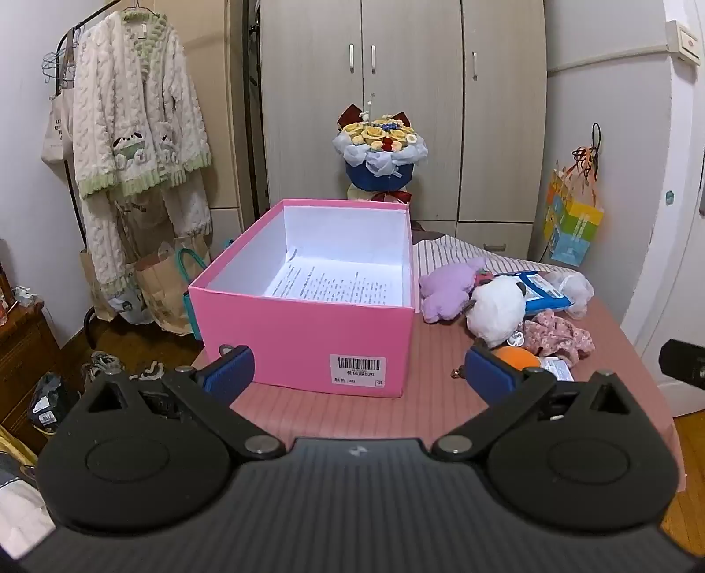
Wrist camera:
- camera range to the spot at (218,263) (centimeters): 33.3
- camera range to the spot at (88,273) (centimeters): 116.3
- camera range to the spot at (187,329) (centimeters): 114.4
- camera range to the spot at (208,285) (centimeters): 31.2
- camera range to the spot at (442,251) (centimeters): 59.3
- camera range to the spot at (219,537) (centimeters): 3.5
